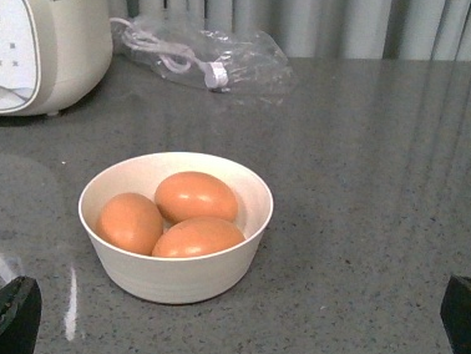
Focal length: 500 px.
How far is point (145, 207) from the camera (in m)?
0.312
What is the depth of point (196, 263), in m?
0.263
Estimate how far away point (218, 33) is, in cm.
63.4
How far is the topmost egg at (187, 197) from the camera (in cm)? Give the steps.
Physical size ≈ 5.5 cm
Edge pixels: (155, 198), (236, 196)
Size in the image = sqrt((236 - 155)^2 + (198 - 196)^2) = 81 px
Depth = focal length * physical size / size in the image = 500 * 5.5 / 81 = 34.0 cm
